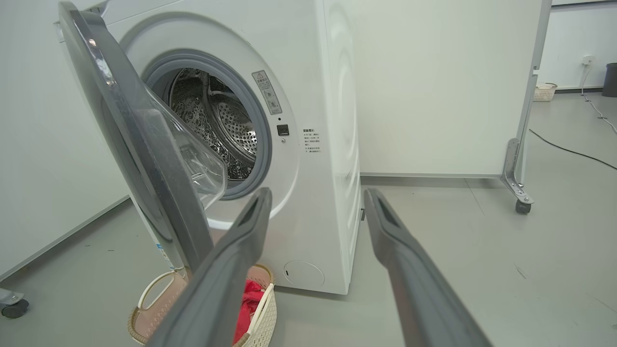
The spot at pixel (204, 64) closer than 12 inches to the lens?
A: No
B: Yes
A
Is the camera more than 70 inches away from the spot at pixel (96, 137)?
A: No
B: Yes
A
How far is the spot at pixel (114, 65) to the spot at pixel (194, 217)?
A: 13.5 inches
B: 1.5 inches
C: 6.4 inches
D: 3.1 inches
C
